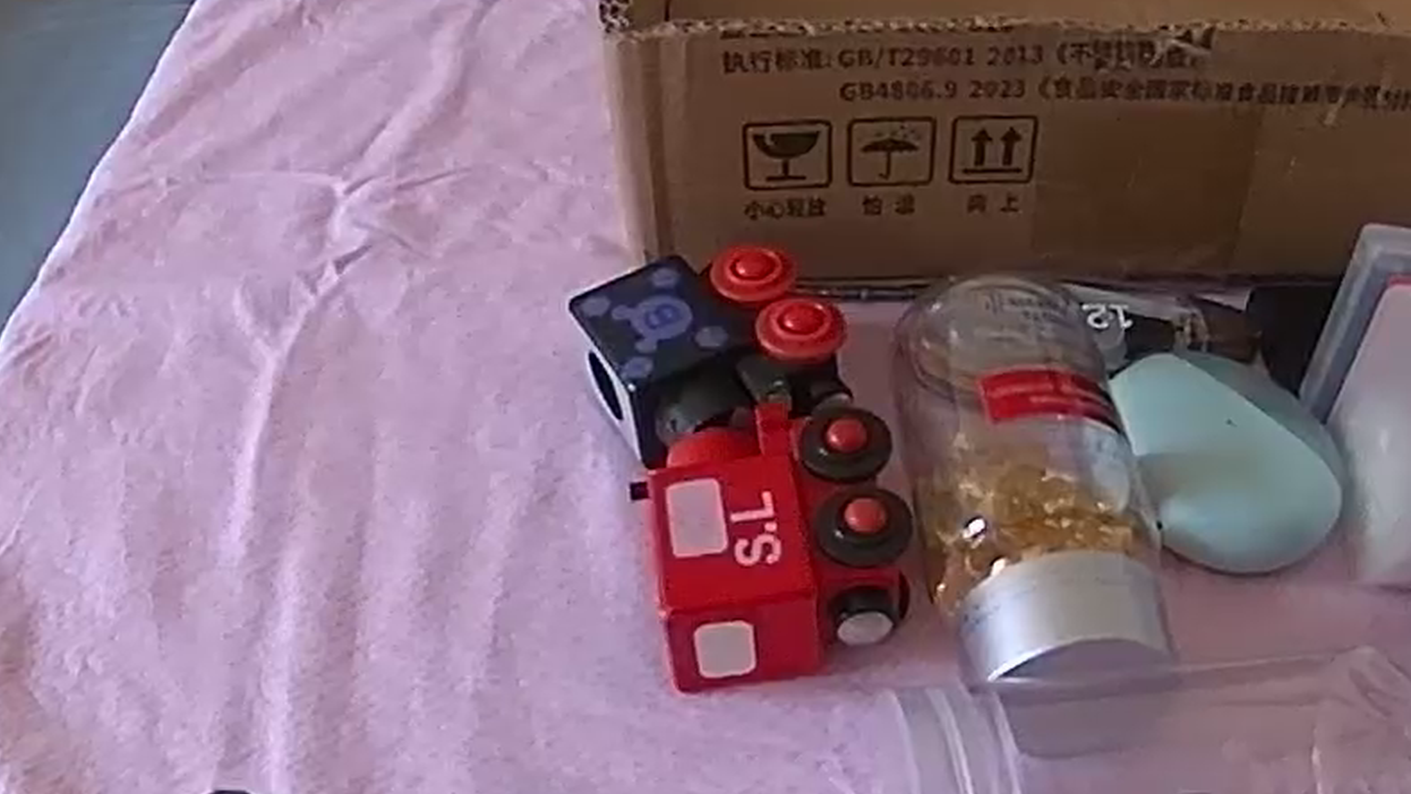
Not the length, the width: how wide is the red toy train @ (x=776, y=526)? (in m)

0.051

How much distance separates the camera from the red toy train @ (x=776, y=526)? (in m)

0.252

